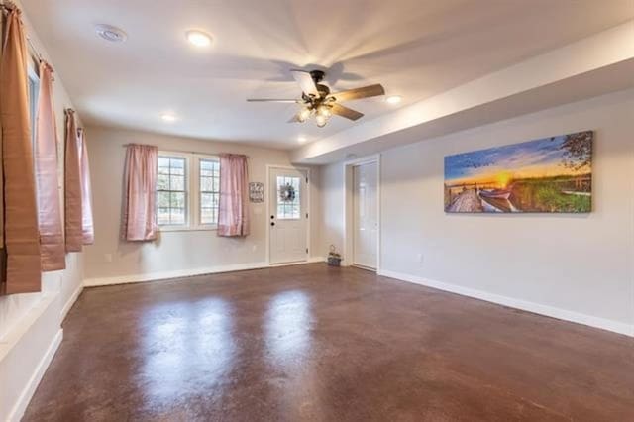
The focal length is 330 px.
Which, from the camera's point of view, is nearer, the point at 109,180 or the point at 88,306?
the point at 88,306

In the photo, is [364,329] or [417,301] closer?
[364,329]

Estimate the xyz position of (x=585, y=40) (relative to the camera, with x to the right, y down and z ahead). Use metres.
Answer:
(2.15, -1.37, 2.63)

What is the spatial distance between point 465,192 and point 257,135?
3.54 metres

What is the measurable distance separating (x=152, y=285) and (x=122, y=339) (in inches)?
92.8

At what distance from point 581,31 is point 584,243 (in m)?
2.15

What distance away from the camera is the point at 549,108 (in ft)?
12.1

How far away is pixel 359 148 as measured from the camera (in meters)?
5.64

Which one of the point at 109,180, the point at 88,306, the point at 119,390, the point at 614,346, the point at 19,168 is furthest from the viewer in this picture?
the point at 109,180

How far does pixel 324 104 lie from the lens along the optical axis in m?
3.30

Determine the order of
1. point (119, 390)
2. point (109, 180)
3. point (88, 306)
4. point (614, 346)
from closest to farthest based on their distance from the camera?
point (119, 390)
point (614, 346)
point (88, 306)
point (109, 180)

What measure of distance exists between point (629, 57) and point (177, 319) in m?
4.75

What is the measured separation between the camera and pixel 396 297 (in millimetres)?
4590

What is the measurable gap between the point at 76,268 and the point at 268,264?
3401mm

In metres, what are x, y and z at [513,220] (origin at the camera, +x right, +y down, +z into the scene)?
(2.48, 0.12, 4.15)

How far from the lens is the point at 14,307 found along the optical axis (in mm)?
2057

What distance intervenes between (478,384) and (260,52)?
312cm

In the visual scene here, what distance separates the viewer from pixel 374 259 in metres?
6.52

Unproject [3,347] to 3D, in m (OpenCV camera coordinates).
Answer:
(-1.69, 0.74, 1.78)

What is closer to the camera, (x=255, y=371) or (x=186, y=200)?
(x=255, y=371)

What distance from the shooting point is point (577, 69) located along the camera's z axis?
273 centimetres

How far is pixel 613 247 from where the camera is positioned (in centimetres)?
333

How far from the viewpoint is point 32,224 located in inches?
74.2
